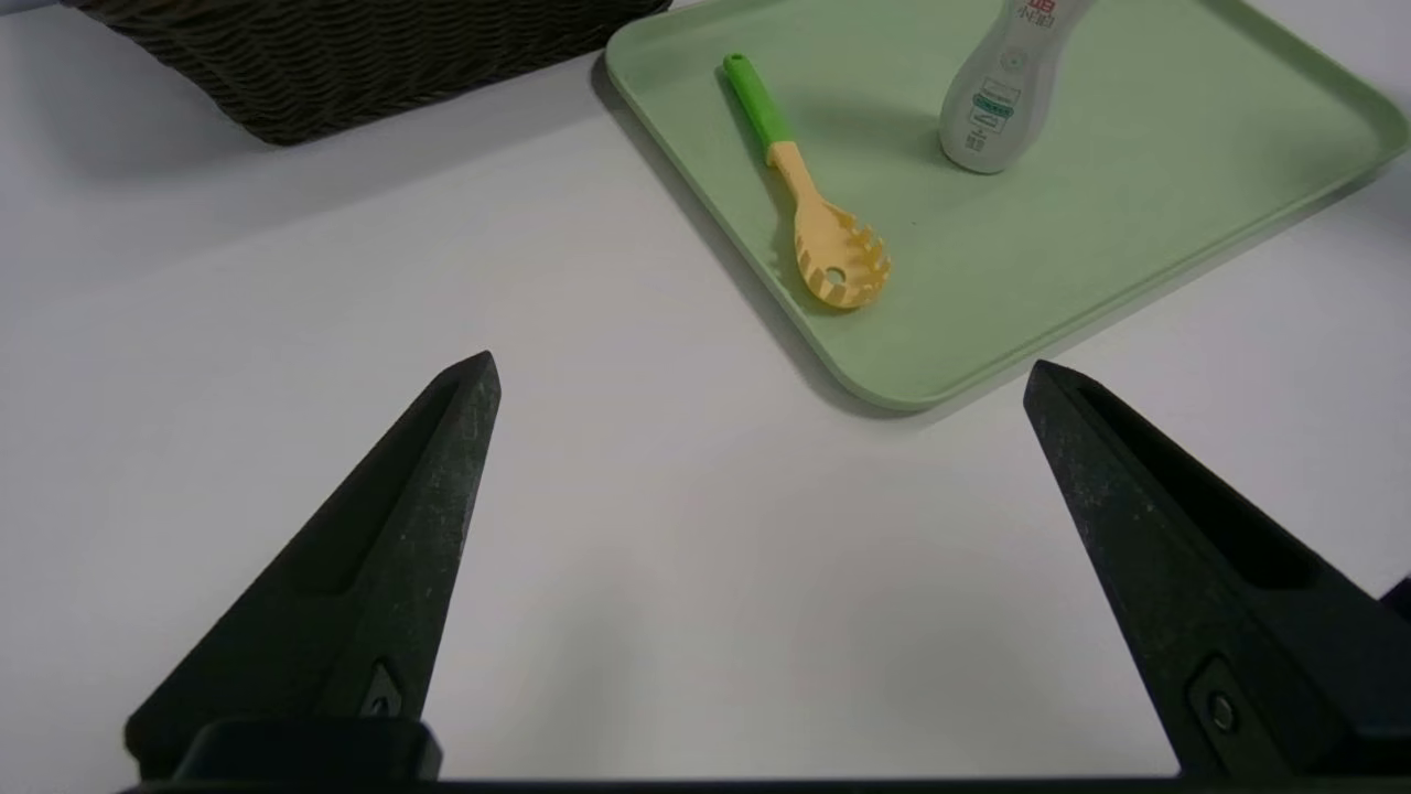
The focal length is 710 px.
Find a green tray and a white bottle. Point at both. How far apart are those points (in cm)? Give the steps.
Green tray: pixel (1213, 125), depth: about 38.7 cm
White bottle: pixel (1001, 86), depth: about 31.7 cm
Offset in the image plane: about 14.7 cm
Depth offset = 38.7 - 31.7 = 7.0 cm
Total distance = sqrt(offset in the image plane^2 + depth offset^2) = sqrt(14.7^2 + 7.0^2) = 16.3 cm
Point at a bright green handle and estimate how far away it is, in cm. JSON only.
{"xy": [772, 128], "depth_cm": 34.5}
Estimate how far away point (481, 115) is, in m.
0.361
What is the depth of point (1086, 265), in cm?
33.2
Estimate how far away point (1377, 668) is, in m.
0.066
